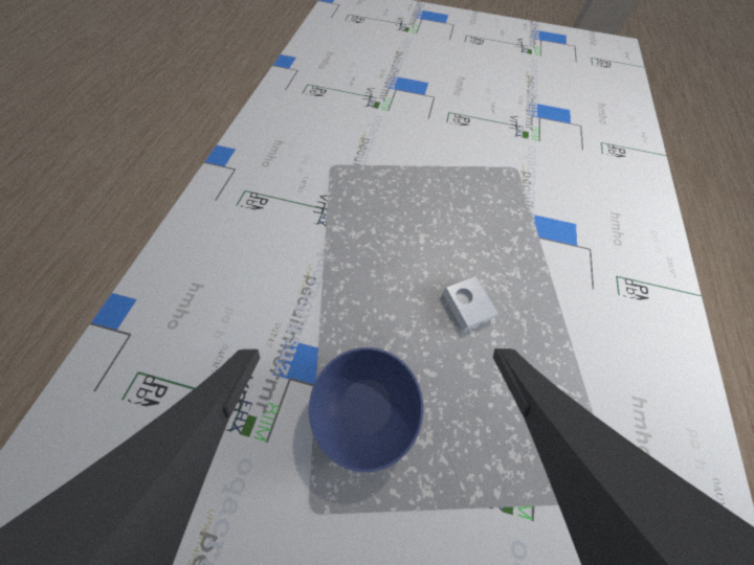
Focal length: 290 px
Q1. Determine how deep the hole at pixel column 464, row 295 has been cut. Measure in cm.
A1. 1.1

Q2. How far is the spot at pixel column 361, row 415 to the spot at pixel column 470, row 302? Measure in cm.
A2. 22.7

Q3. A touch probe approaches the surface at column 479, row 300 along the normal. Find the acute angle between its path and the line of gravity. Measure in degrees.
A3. 0

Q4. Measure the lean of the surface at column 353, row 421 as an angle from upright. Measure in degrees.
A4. 90

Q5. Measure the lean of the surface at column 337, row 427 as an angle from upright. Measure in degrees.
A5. 47

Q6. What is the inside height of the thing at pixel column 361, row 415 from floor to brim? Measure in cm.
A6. 6.0

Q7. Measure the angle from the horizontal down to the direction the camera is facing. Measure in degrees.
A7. 65

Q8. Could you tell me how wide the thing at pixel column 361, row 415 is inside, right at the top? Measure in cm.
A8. 12.8

